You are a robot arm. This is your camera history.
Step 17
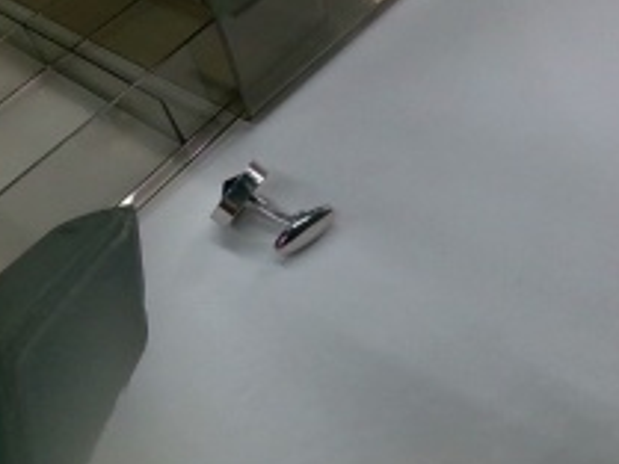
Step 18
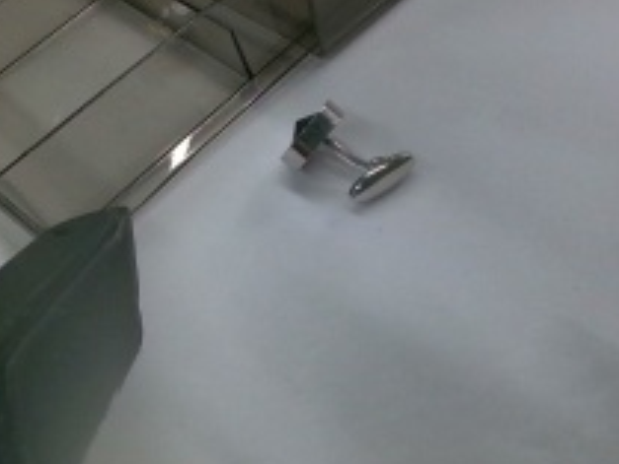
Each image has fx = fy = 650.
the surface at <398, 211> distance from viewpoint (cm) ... 14.3
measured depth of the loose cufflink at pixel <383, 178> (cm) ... 14.3
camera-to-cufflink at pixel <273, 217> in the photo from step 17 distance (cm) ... 15.9
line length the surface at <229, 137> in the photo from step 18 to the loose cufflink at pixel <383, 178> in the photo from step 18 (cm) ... 4.5
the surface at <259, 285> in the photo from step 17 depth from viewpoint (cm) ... 15.4
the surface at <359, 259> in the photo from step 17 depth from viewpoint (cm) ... 15.3
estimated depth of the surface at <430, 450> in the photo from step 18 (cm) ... 11.5
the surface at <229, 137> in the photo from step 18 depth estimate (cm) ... 16.5
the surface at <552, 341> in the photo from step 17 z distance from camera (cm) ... 13.2
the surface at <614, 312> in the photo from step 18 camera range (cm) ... 12.0
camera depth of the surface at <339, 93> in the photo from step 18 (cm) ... 16.6
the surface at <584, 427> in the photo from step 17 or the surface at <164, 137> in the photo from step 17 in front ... surface at <584, 427> in the photo from step 17
